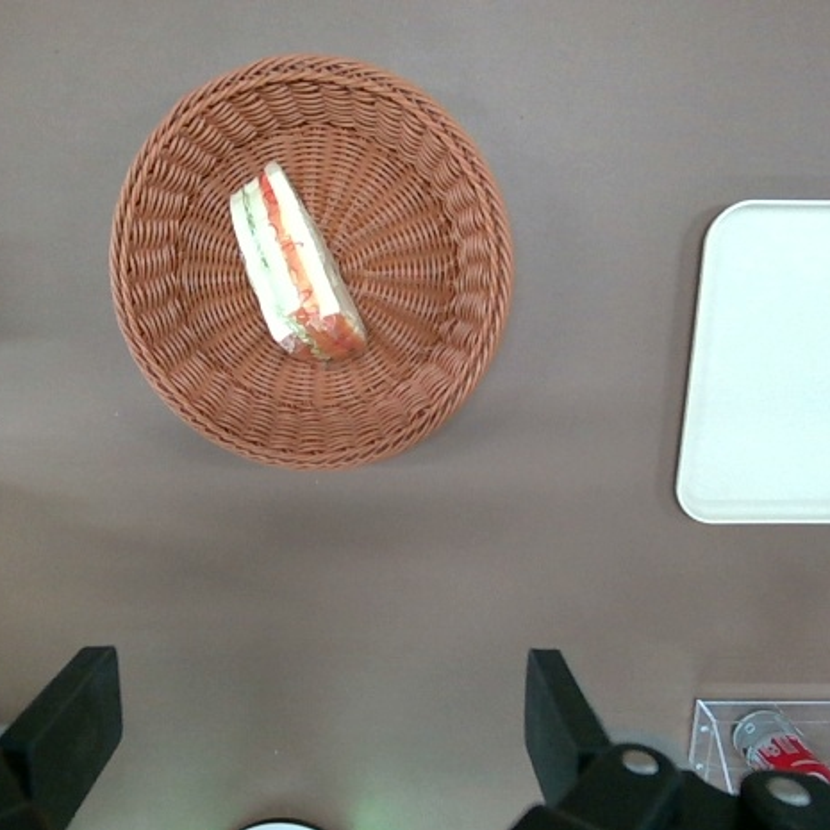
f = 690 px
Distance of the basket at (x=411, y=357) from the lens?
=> 55.8 centimeters.
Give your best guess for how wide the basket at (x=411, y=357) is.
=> 29.0 centimeters.
